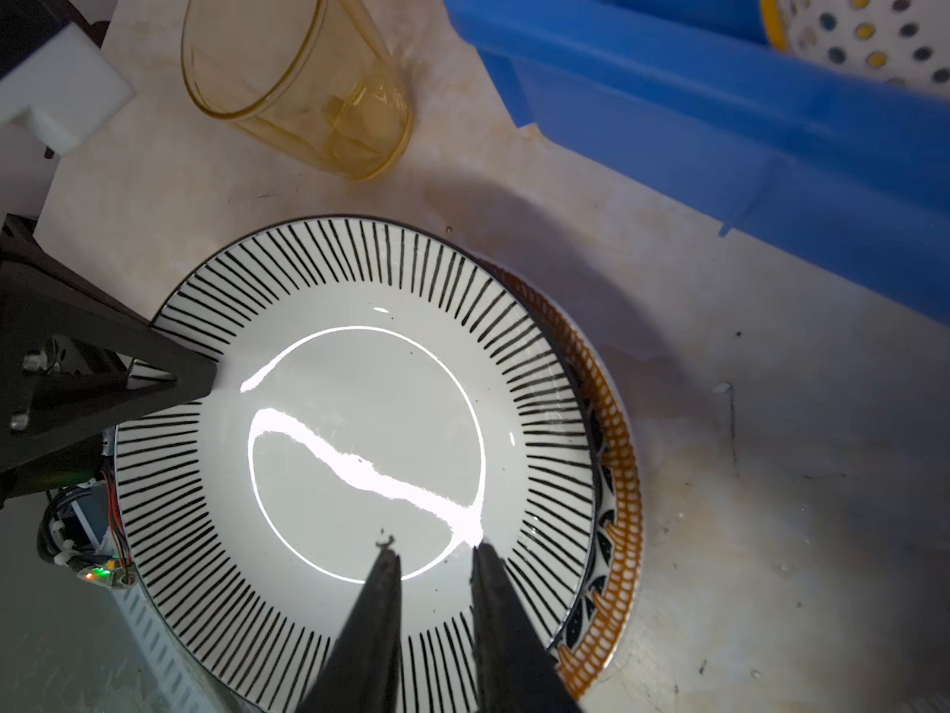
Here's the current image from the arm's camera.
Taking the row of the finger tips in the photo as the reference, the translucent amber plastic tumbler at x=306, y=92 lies above it.
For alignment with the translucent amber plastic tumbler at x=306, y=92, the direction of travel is left.
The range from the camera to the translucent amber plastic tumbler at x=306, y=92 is 164 mm.
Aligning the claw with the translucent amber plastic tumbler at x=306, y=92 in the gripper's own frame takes 50 mm left and 98 mm up.
